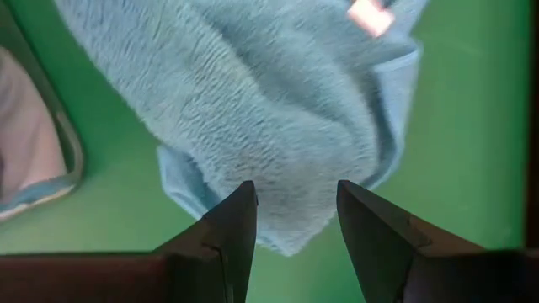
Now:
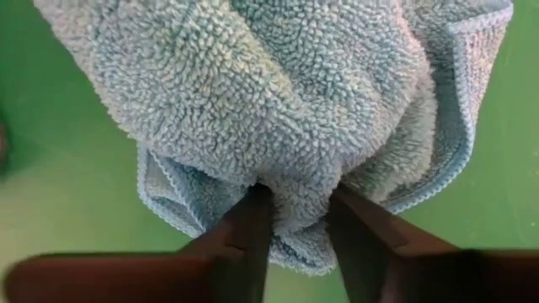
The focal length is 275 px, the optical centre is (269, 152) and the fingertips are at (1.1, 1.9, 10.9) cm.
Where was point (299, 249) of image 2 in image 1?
[271, 238]
